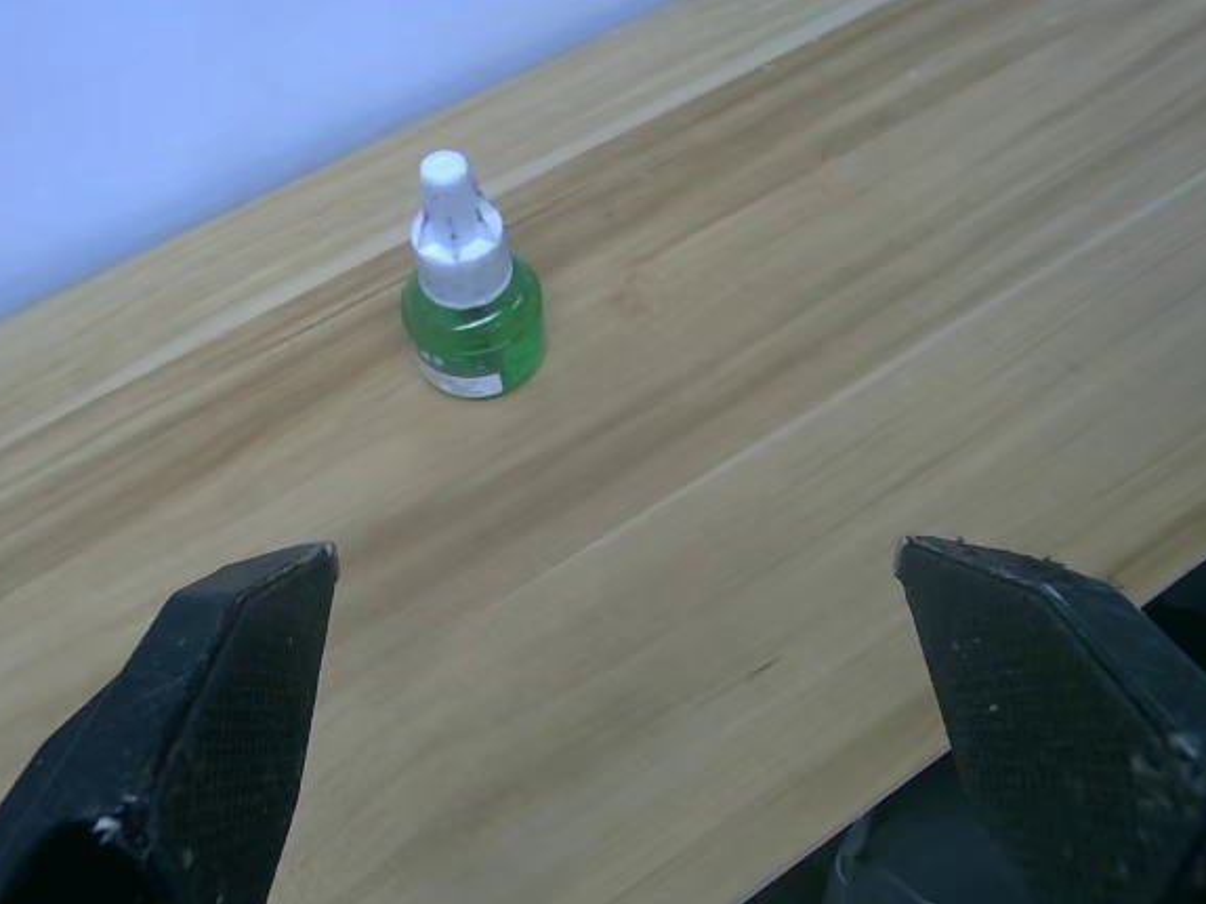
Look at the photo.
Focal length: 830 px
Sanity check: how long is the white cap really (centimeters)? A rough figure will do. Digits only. 5
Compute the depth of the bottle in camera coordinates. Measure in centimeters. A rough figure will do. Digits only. 25
